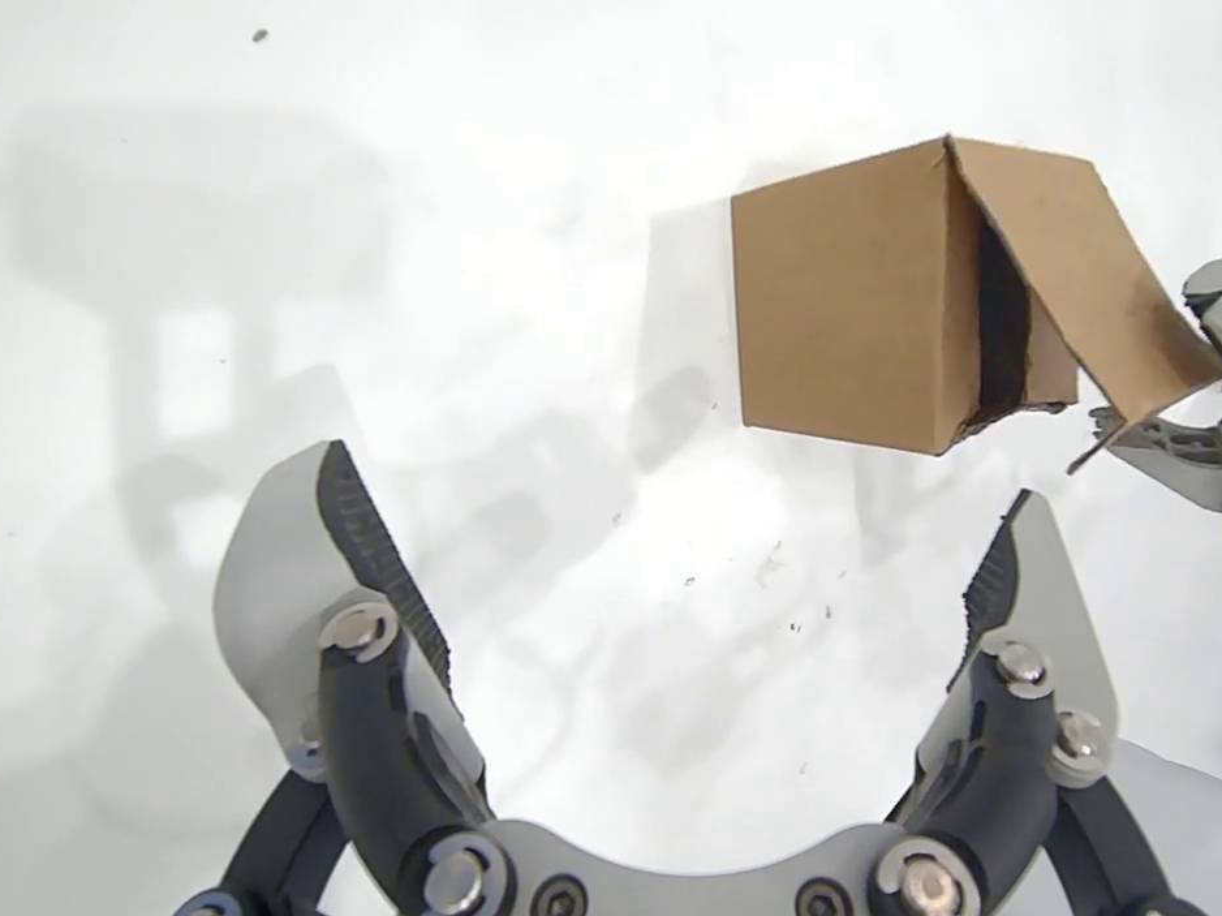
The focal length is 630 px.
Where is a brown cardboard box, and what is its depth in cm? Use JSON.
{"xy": [928, 292], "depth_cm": 16.2}
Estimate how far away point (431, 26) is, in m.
0.147
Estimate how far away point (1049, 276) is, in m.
0.154
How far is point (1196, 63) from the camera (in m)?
0.426
